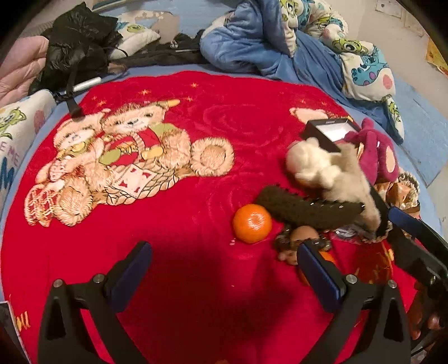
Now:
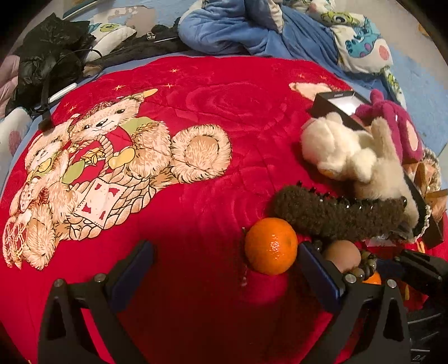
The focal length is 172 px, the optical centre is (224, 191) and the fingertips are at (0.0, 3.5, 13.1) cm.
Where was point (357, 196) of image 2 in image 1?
[323, 198]
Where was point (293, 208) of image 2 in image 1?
[269, 199]
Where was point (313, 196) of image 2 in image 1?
[285, 193]
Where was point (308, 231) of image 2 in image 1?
[281, 217]
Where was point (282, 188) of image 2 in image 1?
[265, 187]
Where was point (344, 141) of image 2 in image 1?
[316, 159]
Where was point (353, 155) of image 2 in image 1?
[322, 169]
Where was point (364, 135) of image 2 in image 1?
[336, 156]
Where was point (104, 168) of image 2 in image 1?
[138, 158]
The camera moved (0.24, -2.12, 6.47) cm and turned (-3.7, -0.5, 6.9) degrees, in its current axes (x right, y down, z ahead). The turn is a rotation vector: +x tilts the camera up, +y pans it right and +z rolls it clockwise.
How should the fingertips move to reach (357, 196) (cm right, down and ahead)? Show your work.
Match in image 1: (323, 198)
Lens distortion: too large to triangulate
Depth ≈ 11.9 cm
Right of the camera ≈ 11.9 cm
Down from the camera ≈ 0.4 cm
Offset = (right, down, depth) − fingertips = (11.9, 0.4, 11.9) − (0.0, 3.5, 13.1) = (11.9, -3.1, -1.2) cm
Between the fingers? no
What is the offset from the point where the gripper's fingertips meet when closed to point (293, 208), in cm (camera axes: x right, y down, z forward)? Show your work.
Match in image 1: (269, 199)
Lens distortion: small
With the camera's turn undone = (269, 199) rotated by (3.7, 0.5, -6.9) degrees = (271, 182)
Shift in y = 182 − 208 = -26 px
Pixels from centre = 182 − 191 = -9 px
Depth = (focal length × move down − pixels from centre × move ahead) ÷ shift = (172 × (-2.12) − (-9) × 6.47) ÷ (-26) = (-364.64 − (-58.23)) ÷ (-26) = -306.41 ÷ (-26) = 11.8 cm
Right of the camera ≈ 5.1 cm
Down from the camera ≈ 1.3 cm
Offset = (right, down, depth) − fingertips = (5.1, 1.3, 11.8) − (0.0, 3.5, 13.1) = (5.1, -2.2, -1.3) cm
Between the fingers? no
